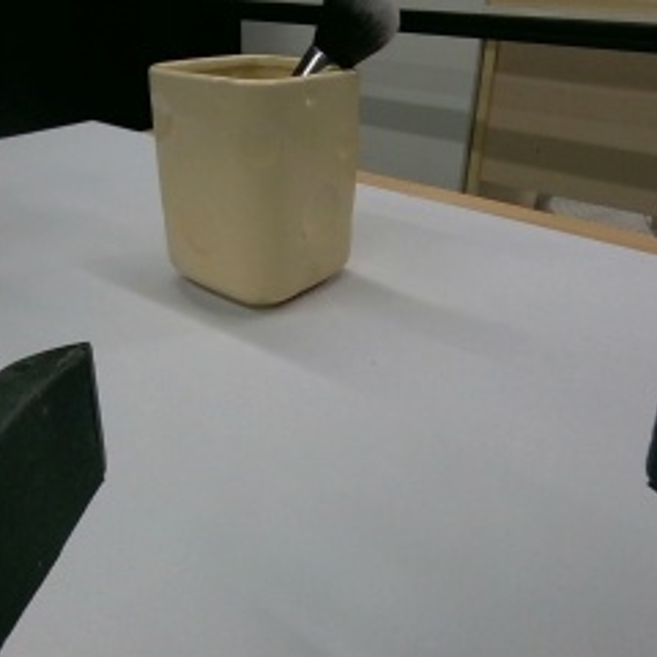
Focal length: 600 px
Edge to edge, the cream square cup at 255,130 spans 10 centimeters.
